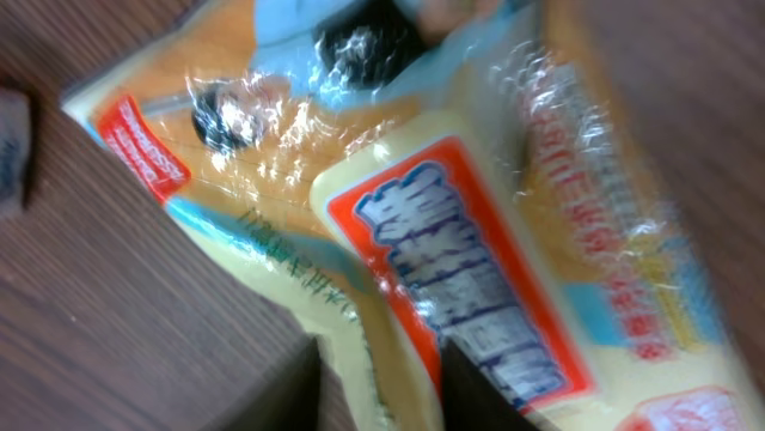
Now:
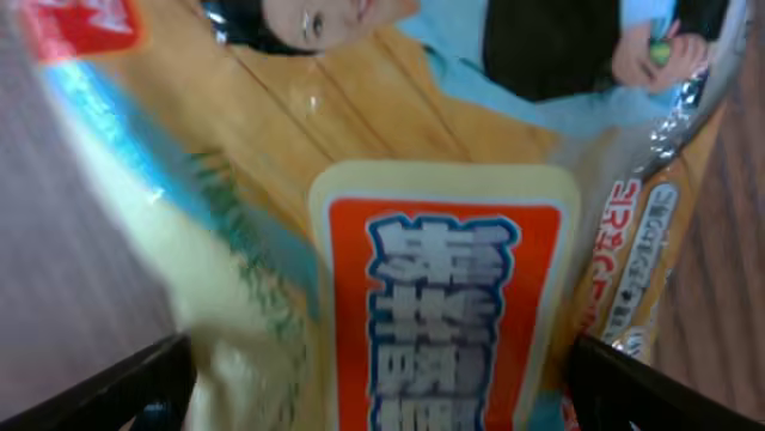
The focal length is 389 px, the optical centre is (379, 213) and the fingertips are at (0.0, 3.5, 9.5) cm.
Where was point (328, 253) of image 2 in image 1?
[345, 240]
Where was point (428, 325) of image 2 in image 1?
[438, 262]
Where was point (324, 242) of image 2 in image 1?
[338, 234]
